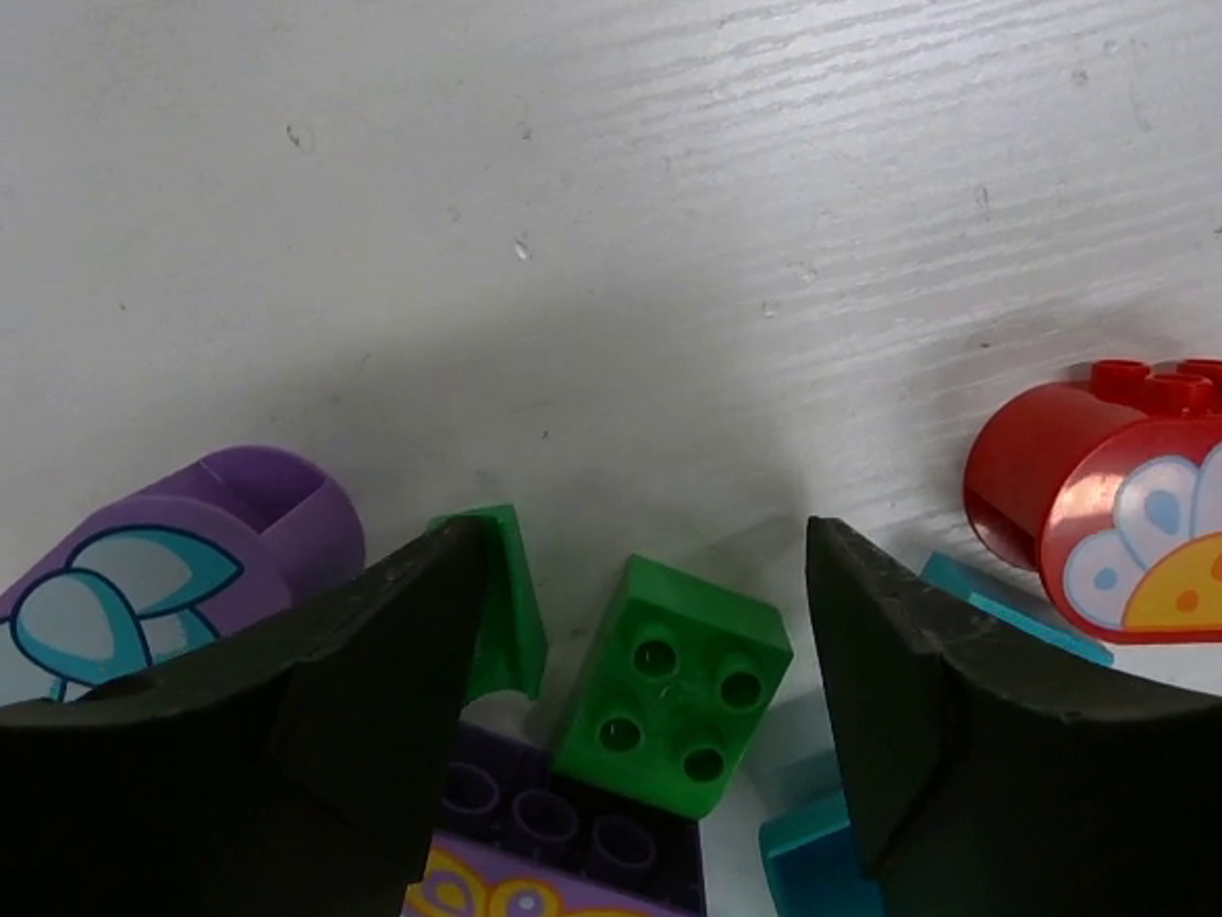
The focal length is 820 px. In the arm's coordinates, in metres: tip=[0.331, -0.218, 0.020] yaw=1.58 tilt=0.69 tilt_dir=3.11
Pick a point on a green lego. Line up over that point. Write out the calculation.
Green lego: at (686, 664)
Spot straight below the gripper: (639, 525)
Gap right in the picture ≈ 0.008 m
Gap up in the picture ≈ -0.020 m
Picture right, in the arm's axes = (cos(yaw), sin(yaw)) = (cos(1.58), sin(1.58)) = (-0.009, 1.000)
Picture up, in the arm's axes = (-sin(yaw), cos(yaw)) = (-1.000, -0.009)
Move = gap right × picture right + gap up × picture up = 0.008 × (-0.009, 1.000) + (-0.020) × (-1.000, -0.009) = (0.020, 0.008) m
New position = tip + move = (0.331, -0.218) + (0.020, 0.008) = (0.351, -0.210) m
Distance to move = √(0.020² + 0.008²) = 0.022 m
Lined up to begin with (within 0.02 m)? 0.022 ≥ 0.02, so no
